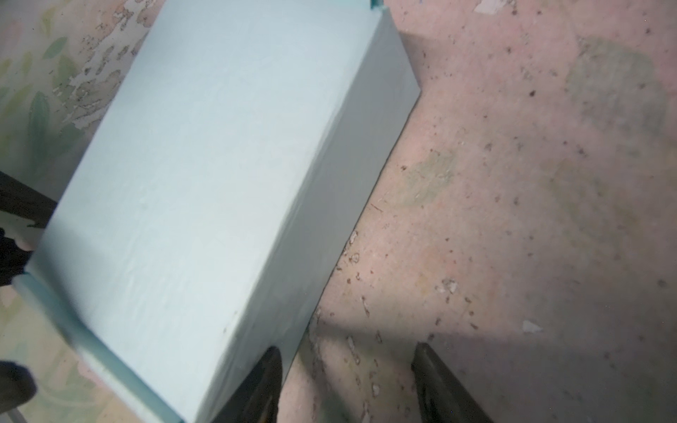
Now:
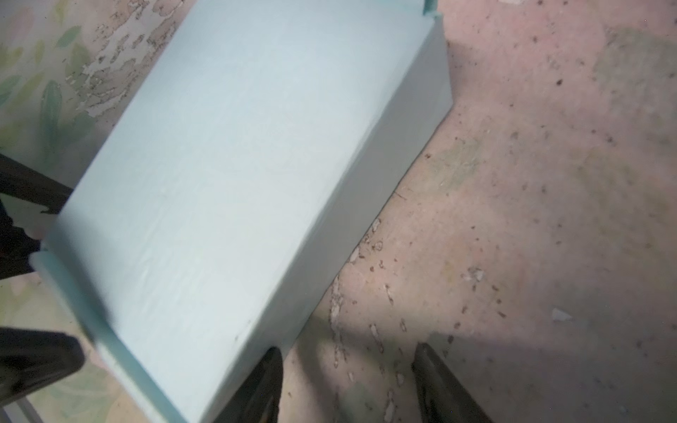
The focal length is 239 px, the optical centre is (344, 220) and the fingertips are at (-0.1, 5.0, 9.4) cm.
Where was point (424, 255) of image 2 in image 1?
[399, 266]
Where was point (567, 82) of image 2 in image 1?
[540, 93]
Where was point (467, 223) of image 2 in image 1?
[442, 235]
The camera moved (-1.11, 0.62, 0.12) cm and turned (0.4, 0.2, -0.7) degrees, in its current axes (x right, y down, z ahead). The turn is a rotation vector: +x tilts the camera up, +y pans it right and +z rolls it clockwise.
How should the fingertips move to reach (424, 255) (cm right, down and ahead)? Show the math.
Same point in image 1: (399, 266)
Lens distortion: small
Without the rotation = (399, 266) rotated by (-0.4, -0.2, 0.7) degrees = (398, 268)
Parallax in x = 398 - 424 = -26 px
Pixels from centre = 398 - 344 = 54 px
Depth = (focal length * move right - pixels from centre * move ahead) / parallax = (239 * (-1.11) - 54 * 0.12) / (-26) = (-265.29 - 6.48) / (-26) = -271.77 / (-26) = 10.5 cm
Right of the camera = (x - centre x) * depth / focal length = (424 - 344) * 10.5 / 239 = 3.5 cm
Down from the camera = (y - centre y) * depth / focal length = (255 - 220) * 10.5 / 239 = 1.5 cm
Offset = (right, down, depth) - fingertips = (3.5, 1.5, 10.5) - (-0.1, 5.0, 9.4) = (3.6, -3.5, 1.1) cm
Between the fingers? no
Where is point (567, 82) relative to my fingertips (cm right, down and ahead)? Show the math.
Same point in image 1: (540, 93)
Lens distortion: small
Without the rotation = (540, 93) rotated by (-0.4, -0.2, 0.7) degrees = (539, 98)
Parallax in x = 539 - 567 = -28 px
Pixels from centre = 539 - 344 = 195 px
Depth = (focal length * move right - pixels from centre * move ahead) / parallax = (239 * (-1.11) - 195 * 0.12) / (-28) = (-265.29 - 23.4) / (-28) = -288.69 / (-28) = 10.3 cm
Right of the camera ~ 9.6 cm
Down from the camera ~ -5.6 cm
Offset = (right, down, depth) - fingertips = (9.6, -5.6, 10.3) - (-0.1, 5.0, 9.4) = (9.7, -10.6, 0.9) cm
Between the fingers? no
